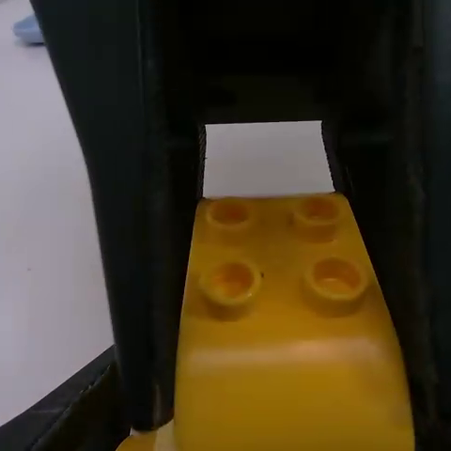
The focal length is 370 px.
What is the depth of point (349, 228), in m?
0.065
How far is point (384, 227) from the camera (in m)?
0.060
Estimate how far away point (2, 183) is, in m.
0.197
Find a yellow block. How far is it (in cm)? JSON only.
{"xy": [289, 349], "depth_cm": 5.2}
